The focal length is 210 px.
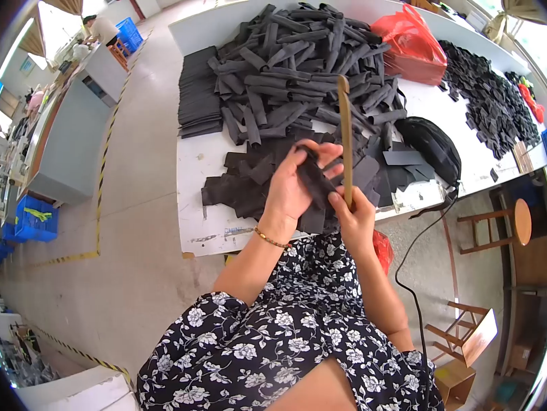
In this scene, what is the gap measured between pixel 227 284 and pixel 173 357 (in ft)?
0.59

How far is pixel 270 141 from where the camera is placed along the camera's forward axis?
58.0 centimetres

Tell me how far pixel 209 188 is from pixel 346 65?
0.56 m

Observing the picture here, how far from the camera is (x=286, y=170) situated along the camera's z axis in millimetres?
327

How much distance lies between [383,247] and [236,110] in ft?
3.47

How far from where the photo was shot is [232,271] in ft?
1.19

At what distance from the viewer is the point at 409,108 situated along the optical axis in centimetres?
59.5

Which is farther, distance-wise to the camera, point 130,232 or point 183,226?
point 130,232

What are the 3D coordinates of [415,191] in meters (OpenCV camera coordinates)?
(0.431, -0.045, 0.534)

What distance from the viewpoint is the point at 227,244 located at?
0.55m

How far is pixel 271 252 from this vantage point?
354mm

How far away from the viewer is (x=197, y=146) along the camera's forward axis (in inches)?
25.41

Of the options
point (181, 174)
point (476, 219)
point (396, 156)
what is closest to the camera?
point (396, 156)

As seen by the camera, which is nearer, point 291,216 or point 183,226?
point 291,216

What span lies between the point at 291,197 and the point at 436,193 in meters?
0.53

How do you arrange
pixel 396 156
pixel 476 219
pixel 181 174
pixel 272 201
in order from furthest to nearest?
pixel 476 219
pixel 181 174
pixel 396 156
pixel 272 201

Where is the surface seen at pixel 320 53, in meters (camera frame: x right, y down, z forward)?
(0.135, -0.460, 0.501)

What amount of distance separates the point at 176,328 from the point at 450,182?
80.2 centimetres

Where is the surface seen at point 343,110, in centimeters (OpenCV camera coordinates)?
(8.7, -12.0, 23.5)

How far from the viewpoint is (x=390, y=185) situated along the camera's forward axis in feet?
1.76

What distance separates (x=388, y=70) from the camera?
0.61 metres

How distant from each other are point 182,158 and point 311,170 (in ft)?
1.59

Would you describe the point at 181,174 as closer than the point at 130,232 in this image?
Yes
